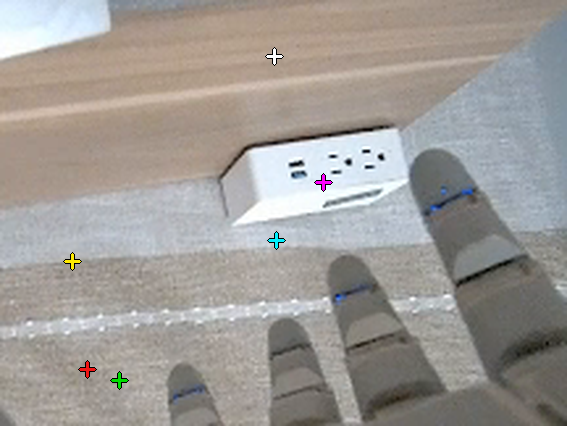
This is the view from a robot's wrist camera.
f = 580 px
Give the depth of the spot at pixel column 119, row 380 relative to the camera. I'd estimate 44.4 centimeters.
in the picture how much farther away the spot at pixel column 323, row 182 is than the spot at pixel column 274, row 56 11.3 centimeters more distance.
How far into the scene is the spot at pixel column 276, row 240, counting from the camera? About 51.9 centimeters from the camera.
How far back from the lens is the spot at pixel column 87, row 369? About 43.7 centimeters.
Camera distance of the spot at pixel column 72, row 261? Somewhere near 45.4 centimeters.
